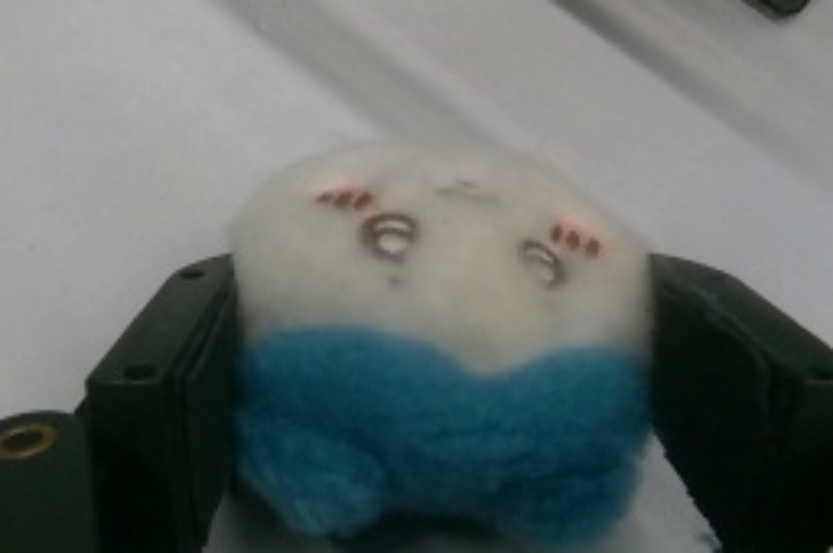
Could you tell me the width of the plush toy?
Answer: 0.049 m.
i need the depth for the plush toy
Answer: 0.081 m.
